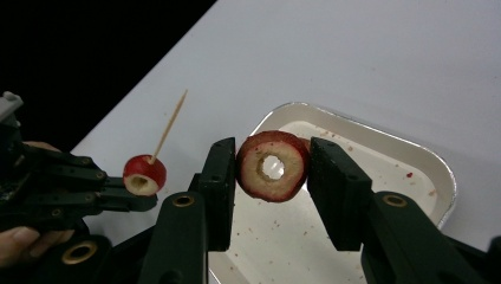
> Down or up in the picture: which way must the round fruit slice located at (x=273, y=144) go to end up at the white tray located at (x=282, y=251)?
down
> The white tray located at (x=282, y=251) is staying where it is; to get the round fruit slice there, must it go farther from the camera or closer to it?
farther
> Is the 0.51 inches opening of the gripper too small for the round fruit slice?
yep
